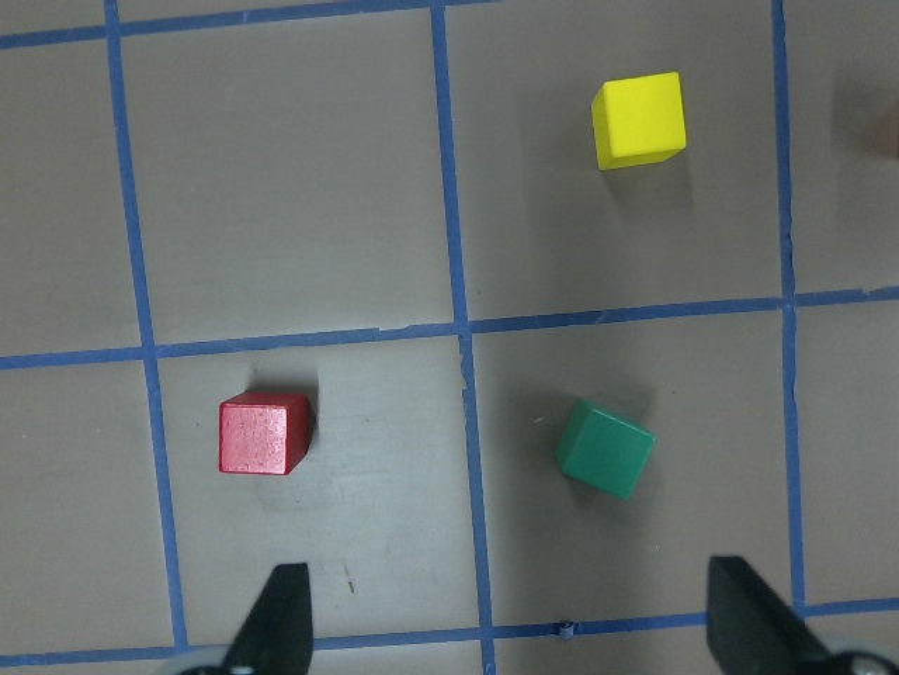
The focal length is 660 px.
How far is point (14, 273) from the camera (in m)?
0.490
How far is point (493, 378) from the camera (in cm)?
49.6
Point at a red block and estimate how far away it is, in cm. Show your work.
Location: (263, 425)
Endpoints: (219, 433), (311, 433)
Span in the image = 311 - 219 = 92 px
Physical span: about 6.7 cm
Depth = focal length * physical span / span in the image = 660 * 6.7 / 92 = 48.1 cm
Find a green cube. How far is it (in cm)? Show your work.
Location: (604, 450)
Endpoints: (588, 482), (618, 417)
Span in the image = sqrt((618 - 588)^2 + (482 - 417)^2) = 72 px
Physical span: about 5.0 cm
Depth = focal length * physical span / span in the image = 660 * 5.0 / 72 = 45.8 cm
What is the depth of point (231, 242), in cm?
48.5
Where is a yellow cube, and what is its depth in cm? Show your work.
Location: (638, 111)
Endpoints: (594, 126), (684, 114)
Span in the image = sqrt((684 - 594)^2 + (126 - 114)^2) = 91 px
Physical span: about 5.8 cm
Depth = focal length * physical span / span in the image = 660 * 5.8 / 91 = 42.1 cm
